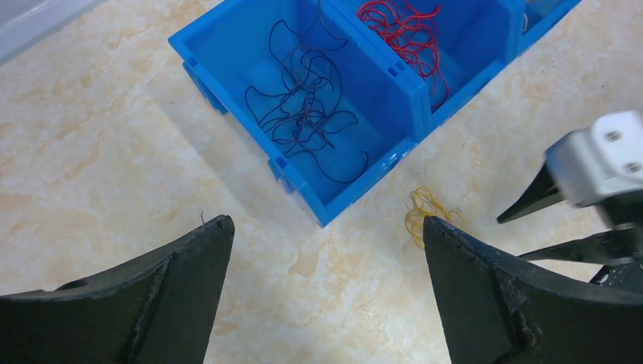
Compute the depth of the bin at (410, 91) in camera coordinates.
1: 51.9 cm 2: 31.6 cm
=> 2
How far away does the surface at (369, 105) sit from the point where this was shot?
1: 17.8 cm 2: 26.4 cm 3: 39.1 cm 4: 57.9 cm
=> 3
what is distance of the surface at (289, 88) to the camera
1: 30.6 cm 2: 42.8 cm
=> 2
